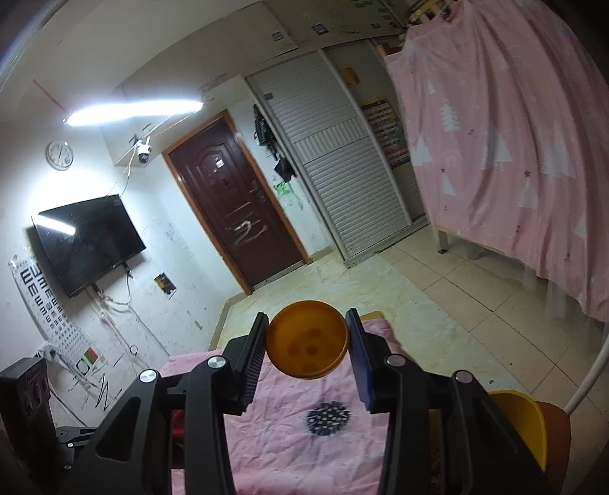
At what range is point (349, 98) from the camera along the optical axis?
166.9 cm

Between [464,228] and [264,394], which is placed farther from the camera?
[464,228]

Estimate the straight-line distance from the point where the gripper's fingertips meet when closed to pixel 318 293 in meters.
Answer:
1.952

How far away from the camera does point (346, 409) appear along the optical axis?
22.7 centimetres

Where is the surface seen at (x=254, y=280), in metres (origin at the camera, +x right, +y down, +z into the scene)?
(-0.626, 0.250, 2.807)

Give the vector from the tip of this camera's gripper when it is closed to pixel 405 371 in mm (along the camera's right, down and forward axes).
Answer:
(34, 3, -59)

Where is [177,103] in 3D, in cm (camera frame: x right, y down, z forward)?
(-94.7, -115.3, 123.4)

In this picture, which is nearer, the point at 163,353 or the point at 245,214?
the point at 163,353

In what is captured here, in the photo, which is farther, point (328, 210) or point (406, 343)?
point (328, 210)

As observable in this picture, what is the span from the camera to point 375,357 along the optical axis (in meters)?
0.082

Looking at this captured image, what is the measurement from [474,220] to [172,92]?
2.355 metres

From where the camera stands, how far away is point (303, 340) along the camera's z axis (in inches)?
4.36

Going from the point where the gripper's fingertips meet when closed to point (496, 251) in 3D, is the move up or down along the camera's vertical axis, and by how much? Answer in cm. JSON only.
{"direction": "up", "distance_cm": 8.4}

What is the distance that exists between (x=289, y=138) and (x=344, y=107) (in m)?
0.570

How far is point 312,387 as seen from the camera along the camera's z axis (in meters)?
0.279

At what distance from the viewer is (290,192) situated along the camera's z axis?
2481 mm

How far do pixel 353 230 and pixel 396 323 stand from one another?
1023mm

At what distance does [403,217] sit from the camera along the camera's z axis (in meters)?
2.091

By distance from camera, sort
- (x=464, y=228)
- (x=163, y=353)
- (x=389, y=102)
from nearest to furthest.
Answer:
(x=464, y=228) → (x=163, y=353) → (x=389, y=102)

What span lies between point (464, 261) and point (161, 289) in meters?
2.384

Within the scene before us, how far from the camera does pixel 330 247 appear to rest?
2.739 m

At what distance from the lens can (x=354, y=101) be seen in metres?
1.675

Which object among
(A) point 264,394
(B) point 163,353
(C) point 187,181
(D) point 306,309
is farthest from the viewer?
(C) point 187,181

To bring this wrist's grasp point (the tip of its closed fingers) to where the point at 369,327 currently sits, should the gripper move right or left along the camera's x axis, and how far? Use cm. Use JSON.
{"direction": "right", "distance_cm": 9.1}

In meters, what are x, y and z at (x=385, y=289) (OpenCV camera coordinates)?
(0.576, 0.211, 1.634)

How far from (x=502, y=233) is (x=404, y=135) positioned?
1463 mm

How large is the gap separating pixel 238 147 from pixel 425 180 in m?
1.927
